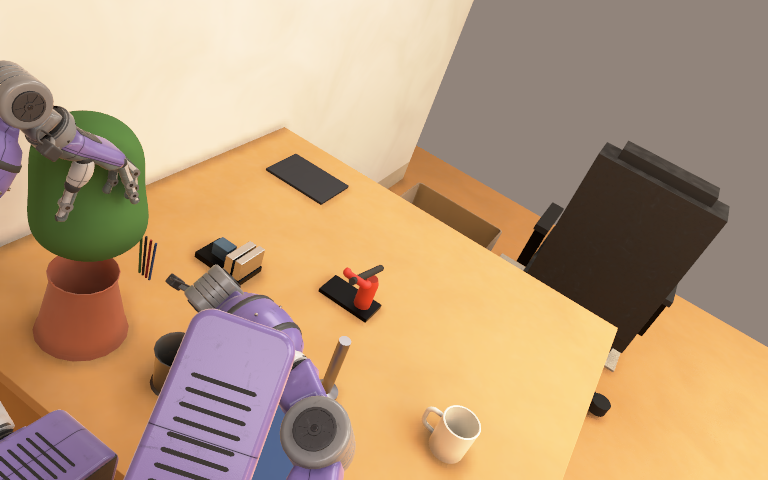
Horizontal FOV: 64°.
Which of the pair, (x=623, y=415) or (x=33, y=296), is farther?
(x=623, y=415)

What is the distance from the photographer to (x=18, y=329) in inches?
48.71

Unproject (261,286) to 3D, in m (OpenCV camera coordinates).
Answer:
(-0.306, 0.116, 1.546)

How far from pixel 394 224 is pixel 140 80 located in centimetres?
83.8

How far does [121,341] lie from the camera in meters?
1.29

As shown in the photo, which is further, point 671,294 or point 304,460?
point 671,294

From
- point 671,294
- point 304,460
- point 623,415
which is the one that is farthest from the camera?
point 623,415

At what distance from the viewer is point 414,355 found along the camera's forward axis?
1527 mm

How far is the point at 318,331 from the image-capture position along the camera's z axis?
1488 millimetres

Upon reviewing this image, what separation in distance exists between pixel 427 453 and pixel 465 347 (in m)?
0.36

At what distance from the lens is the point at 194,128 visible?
1.76m

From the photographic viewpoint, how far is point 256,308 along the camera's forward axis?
2.922 ft

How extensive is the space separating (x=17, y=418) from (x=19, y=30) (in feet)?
2.55

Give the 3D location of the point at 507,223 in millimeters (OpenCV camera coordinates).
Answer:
(761, -102, 3817)

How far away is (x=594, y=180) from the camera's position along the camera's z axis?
2159mm

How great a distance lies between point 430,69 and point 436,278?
1720 millimetres

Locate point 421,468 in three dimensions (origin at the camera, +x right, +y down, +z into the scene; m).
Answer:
(0.078, 0.472, 1.281)

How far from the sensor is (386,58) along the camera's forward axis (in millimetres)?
2646

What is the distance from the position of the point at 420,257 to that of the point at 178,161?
75.6 centimetres

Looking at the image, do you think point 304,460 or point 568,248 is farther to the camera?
point 568,248

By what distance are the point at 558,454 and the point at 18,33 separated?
4.651ft

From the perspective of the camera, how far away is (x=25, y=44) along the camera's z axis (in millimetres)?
1174

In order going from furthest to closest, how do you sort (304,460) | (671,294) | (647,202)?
(671,294), (647,202), (304,460)
